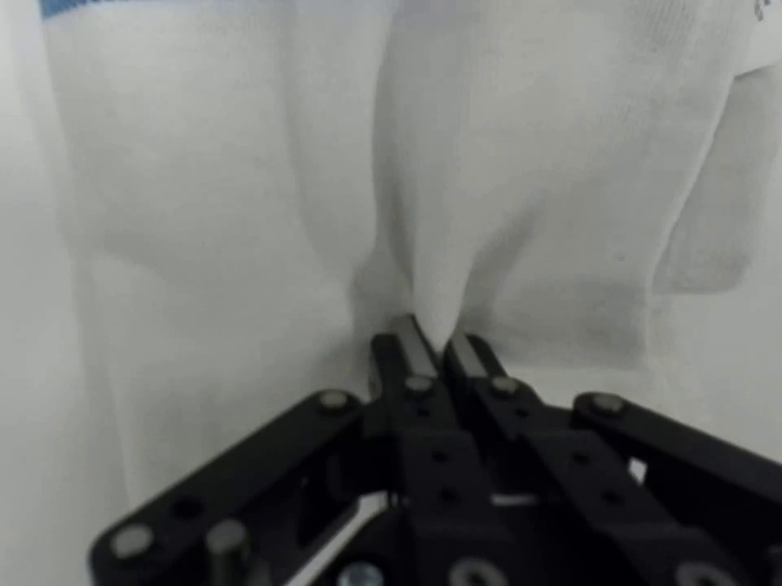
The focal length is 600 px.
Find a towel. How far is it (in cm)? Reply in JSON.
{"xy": [358, 161], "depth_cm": 16.1}
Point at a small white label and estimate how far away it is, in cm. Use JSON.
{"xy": [771, 47], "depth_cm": 15.7}
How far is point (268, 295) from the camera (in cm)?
17.0
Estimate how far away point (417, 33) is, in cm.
15.3
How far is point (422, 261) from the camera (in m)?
0.162
